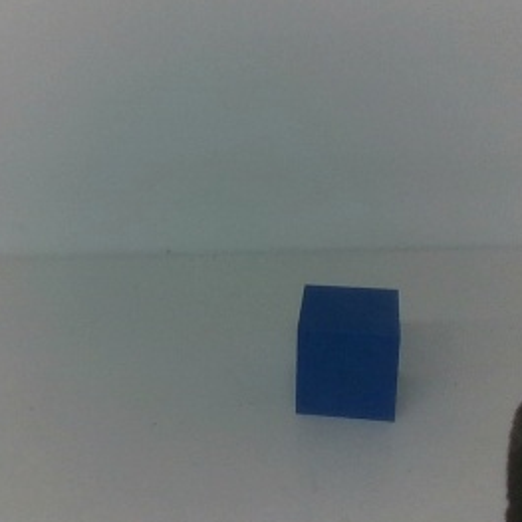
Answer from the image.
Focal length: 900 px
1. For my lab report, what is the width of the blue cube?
around 0.051 m
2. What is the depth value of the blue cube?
around 0.448 m
